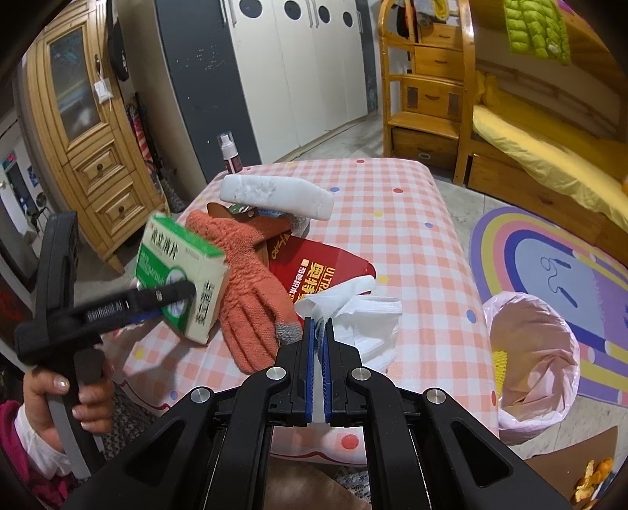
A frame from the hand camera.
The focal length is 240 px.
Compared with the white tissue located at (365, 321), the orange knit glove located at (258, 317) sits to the left in the photo.
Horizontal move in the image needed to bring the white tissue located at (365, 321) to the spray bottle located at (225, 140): left.
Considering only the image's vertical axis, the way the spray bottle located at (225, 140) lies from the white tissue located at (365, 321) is up.
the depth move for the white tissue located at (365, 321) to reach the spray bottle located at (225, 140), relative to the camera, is farther
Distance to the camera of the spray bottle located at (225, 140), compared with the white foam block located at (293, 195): farther.
